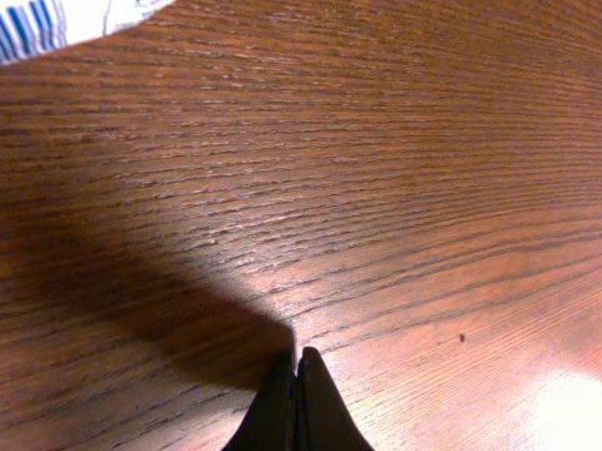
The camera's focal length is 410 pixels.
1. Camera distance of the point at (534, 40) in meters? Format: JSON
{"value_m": 0.115}
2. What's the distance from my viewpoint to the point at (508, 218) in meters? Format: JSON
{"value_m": 0.139}
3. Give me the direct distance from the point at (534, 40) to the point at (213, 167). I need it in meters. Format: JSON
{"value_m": 0.102}
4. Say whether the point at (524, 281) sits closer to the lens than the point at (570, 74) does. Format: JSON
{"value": false}
